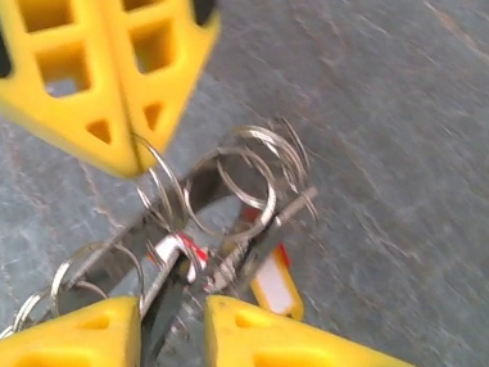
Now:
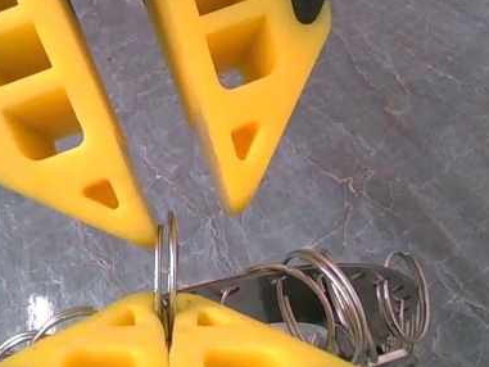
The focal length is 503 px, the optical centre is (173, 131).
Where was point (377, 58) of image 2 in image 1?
[316, 7]
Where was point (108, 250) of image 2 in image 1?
[42, 190]
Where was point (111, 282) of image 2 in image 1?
[45, 222]
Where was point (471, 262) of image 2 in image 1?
[388, 206]
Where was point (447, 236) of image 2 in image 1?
[369, 182]
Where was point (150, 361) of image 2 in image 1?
on the gripper
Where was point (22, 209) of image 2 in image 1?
out of view
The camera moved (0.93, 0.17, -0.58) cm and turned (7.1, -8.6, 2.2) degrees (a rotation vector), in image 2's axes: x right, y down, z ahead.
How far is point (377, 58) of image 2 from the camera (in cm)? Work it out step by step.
Same point in image 1: (316, 7)
Lens distortion: small
With the camera's turn undone = (316, 7) rotated by (-7.1, 8.6, -2.2) degrees = (393, 60)
Disparity in x = 393 − 377 = 16 px
Pixels from centre = 393 − 173 = 220 px
Depth = (focal length × move right − pixels from centre × move ahead) / disparity = (503 × 0.93 − 220 × (-0.58)) / 16 = (467.79 − (-127.6)) / 16 = 595.39 / 16 = 37.2 cm
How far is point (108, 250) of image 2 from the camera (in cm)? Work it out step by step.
Same point in image 1: (42, 190)
Lens distortion: small
With the camera's turn undone = (42, 190) rotated by (-7.1, 8.6, -2.2) degrees = (122, 256)
Disparity in x = 122 − 108 = 14 px
Pixels from centre = 122 − 173 = -51 px
Depth = (focal length × move right − pixels from centre × move ahead) / disparity = (503 × 0.93 − (-51) × (-0.58)) / 14 = (467.79 − 29.58) / 14 = 438.21 / 14 = 31.3 cm
